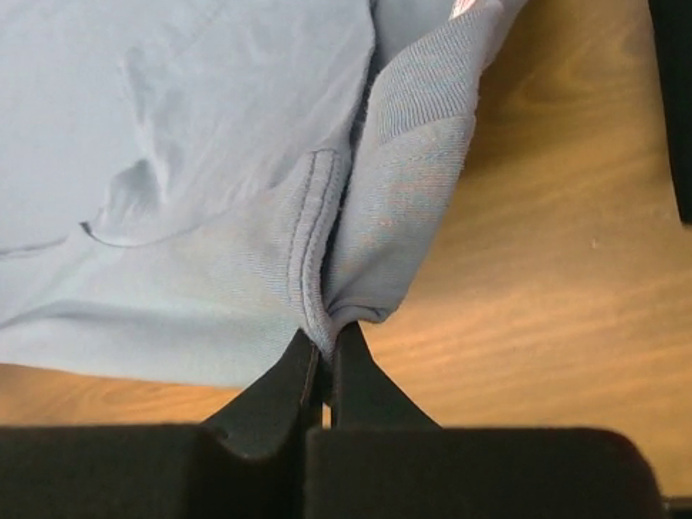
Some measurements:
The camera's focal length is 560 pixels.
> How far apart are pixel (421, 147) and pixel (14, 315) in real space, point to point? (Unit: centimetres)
Approximately 48.5 centimetres.
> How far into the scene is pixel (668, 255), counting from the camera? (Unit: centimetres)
It's 22.2 centimetres away.
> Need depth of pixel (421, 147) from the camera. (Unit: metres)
I'd say 0.139 metres.
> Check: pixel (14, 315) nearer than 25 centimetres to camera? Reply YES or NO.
NO
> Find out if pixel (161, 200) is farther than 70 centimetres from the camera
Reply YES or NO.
NO
